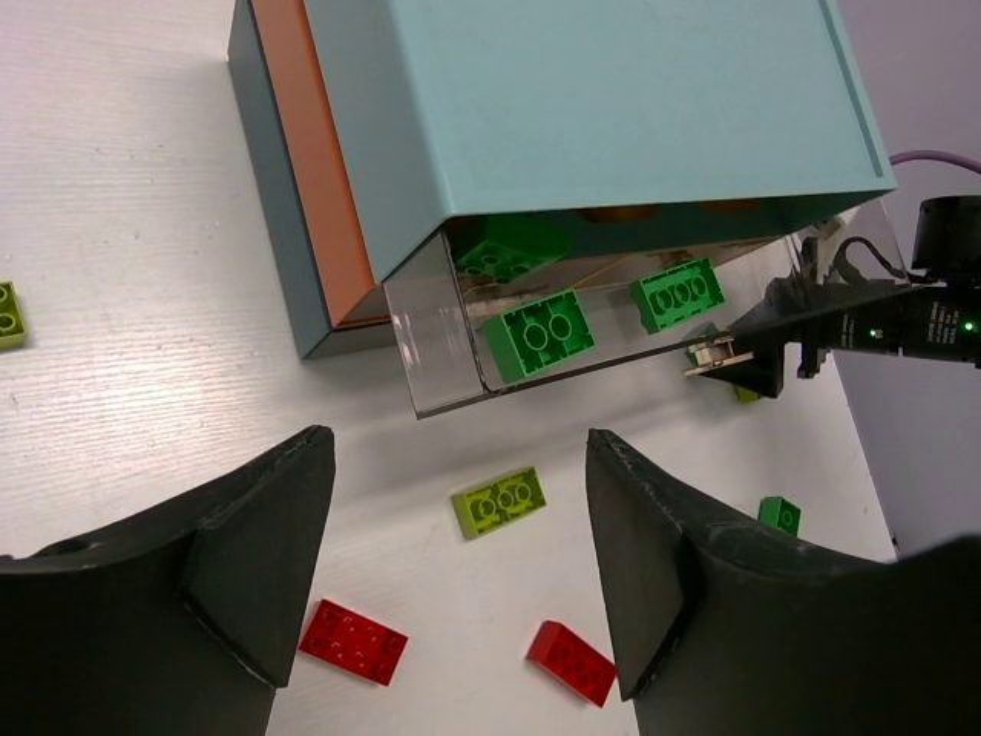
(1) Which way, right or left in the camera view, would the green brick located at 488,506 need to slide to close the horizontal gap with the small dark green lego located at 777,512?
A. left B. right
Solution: B.
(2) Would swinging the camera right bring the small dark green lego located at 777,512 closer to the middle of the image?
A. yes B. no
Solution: A.
